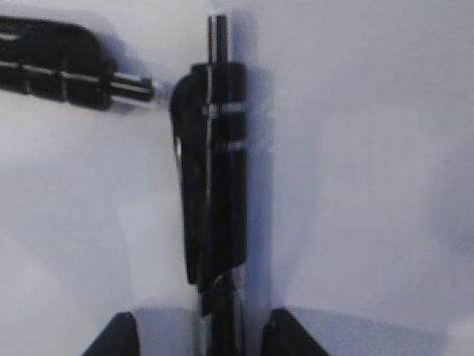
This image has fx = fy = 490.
How far into the scene is the black pen located at (216, 303), counting from the camera? No need to be exact. Don't use digits. Four inches
